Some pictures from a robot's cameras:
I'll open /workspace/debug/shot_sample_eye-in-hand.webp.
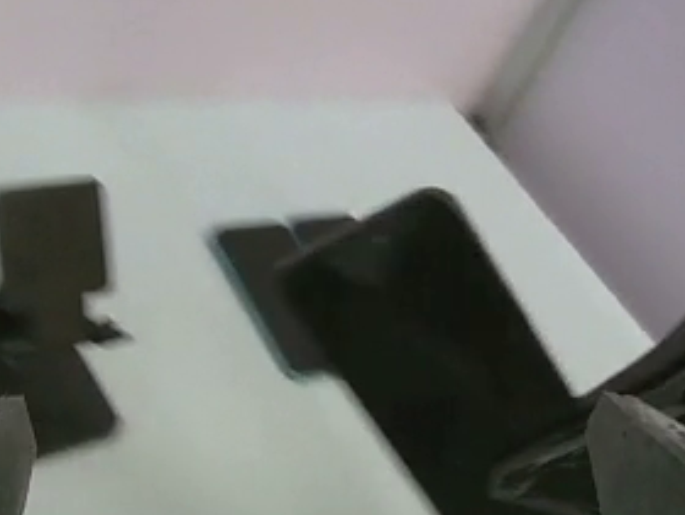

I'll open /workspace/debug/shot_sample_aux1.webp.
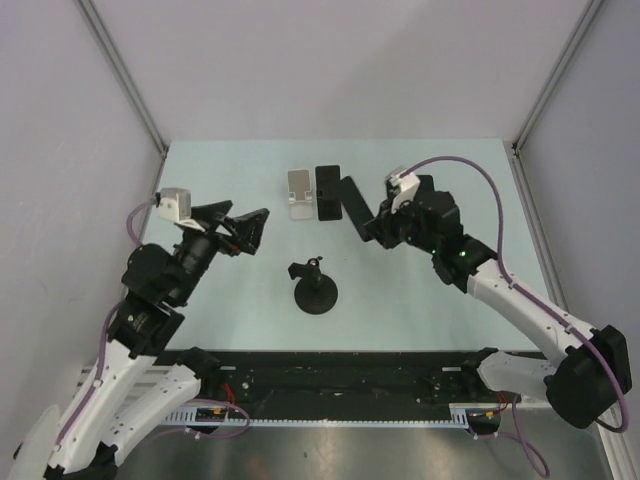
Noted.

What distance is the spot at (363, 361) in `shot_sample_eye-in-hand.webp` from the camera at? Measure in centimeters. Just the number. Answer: 34.3
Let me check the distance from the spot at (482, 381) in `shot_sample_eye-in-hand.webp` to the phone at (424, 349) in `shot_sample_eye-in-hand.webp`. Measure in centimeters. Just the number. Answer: 2.5
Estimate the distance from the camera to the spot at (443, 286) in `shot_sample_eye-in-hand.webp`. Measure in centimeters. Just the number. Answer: 33.0
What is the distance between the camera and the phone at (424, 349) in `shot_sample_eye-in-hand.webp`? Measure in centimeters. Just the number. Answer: 34.0
